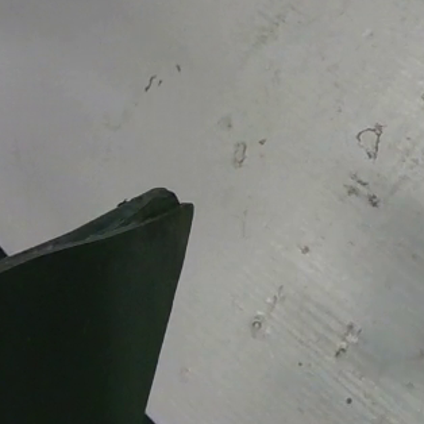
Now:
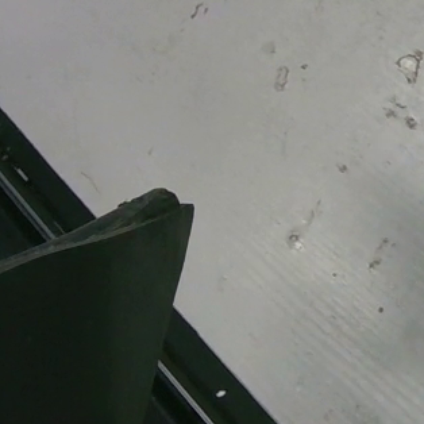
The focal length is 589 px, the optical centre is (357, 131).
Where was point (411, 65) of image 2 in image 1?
[371, 139]
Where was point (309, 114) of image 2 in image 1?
[269, 192]
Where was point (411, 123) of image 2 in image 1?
[373, 201]
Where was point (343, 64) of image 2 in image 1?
[302, 138]
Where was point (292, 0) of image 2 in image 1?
[248, 71]
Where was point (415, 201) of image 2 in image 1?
[380, 284]
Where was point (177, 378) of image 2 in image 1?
out of view
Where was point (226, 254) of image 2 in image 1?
[187, 343]
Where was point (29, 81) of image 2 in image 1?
out of view
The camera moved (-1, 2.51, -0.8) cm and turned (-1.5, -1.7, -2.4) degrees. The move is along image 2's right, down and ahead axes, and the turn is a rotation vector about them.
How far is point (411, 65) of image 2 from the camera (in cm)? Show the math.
In image 1: (371, 139)
Lens distortion: small
With the camera's turn undone = (371, 139) rotated by (1.5, 1.7, 2.4) degrees = (388, 125)
Shift in y = 125 - 65 = 60 px
Pixels from centre = 125 - 131 = -6 px
Depth = (focal length · move down - pixels from centre · move ahead) / shift = (589 · 2.51 - (-6) · (-0.8)) / 60 = (1478.39 - 4.8) / 60 = 1473.59 / 60 = 24.6 cm
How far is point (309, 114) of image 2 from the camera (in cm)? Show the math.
In image 1: (269, 192)
Lens distortion: small
With the camera's turn undone = (269, 192) rotated by (1.5, 1.7, 2.4) degrees = (285, 173)
Shift in y = 173 - 114 = 59 px
Pixels from centre = 173 - 131 = 42 px
Depth = (focal length · move down - pixels from centre · move ahead) / shift = (589 · 2.51 - 42 · (-0.8)) / 59 = (1478.39 - (-33.6)) / 59 = 1511.99 / 59 = 25.6 cm
